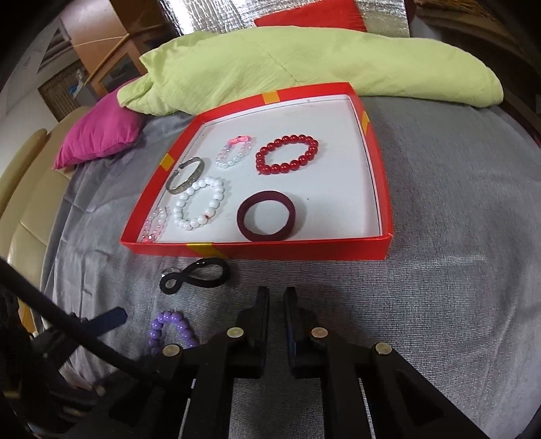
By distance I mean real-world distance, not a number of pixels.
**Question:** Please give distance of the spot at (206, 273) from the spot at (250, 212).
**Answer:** about 64 mm

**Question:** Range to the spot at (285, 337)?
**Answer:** about 124 mm

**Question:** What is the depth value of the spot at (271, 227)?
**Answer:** about 165 mm

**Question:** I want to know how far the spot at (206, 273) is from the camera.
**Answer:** about 167 mm

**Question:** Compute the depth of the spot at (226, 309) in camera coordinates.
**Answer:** about 145 mm

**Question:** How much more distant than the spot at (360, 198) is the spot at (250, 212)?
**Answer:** about 26 mm

